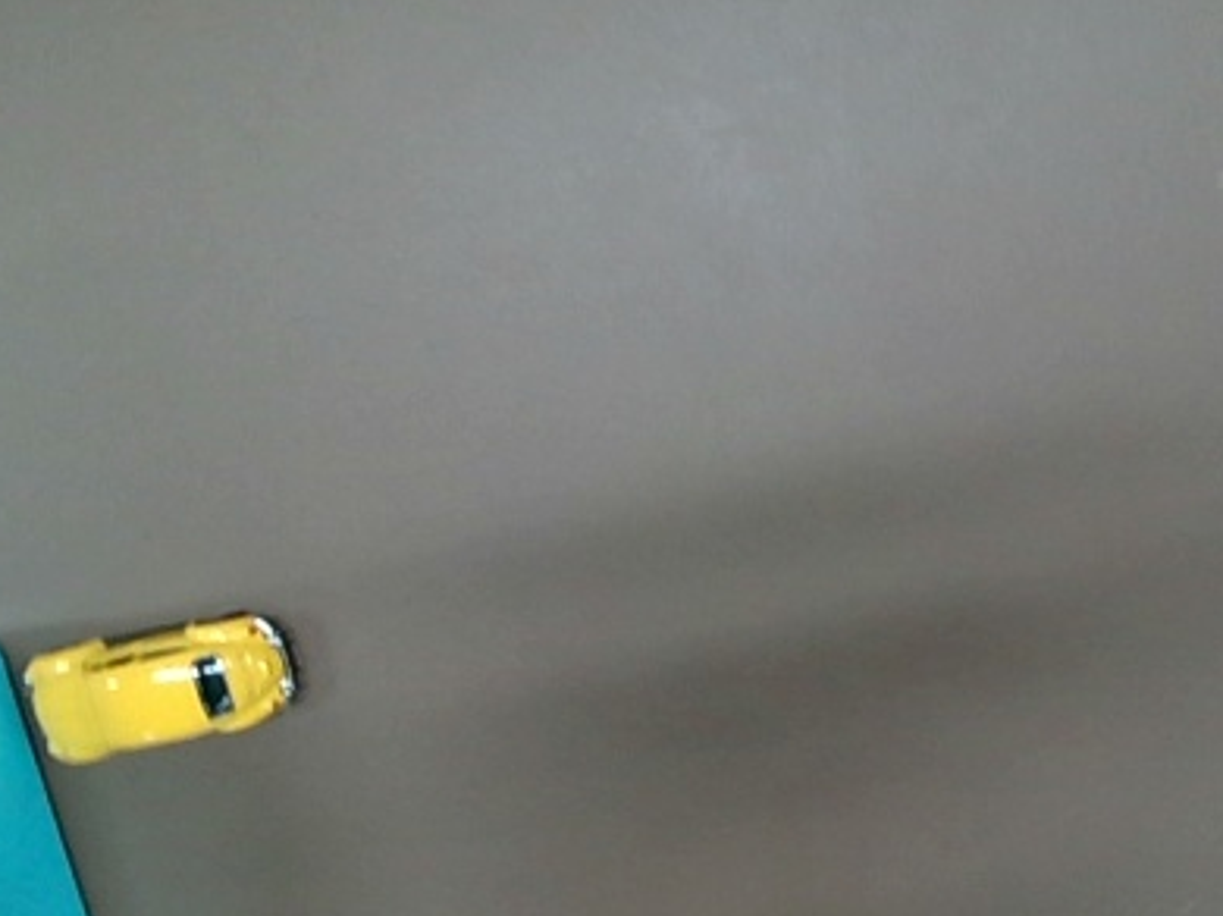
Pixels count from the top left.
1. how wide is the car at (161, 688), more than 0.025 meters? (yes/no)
Yes
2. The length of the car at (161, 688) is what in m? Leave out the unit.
0.109
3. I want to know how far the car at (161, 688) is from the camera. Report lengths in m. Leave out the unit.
0.489
